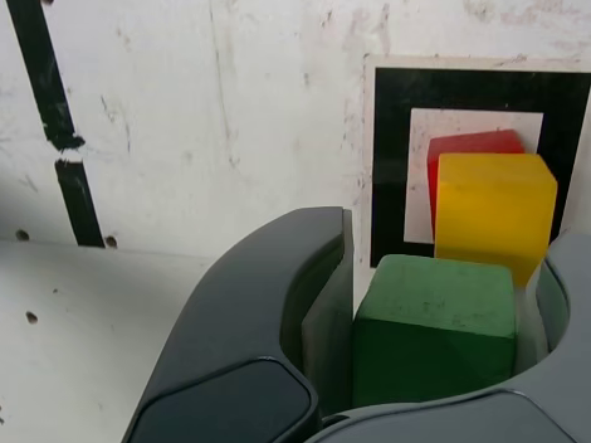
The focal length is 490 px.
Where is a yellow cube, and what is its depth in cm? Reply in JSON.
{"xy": [494, 198], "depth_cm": 15.9}
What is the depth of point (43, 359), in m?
0.37
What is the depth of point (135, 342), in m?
0.35
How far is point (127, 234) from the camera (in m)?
0.30
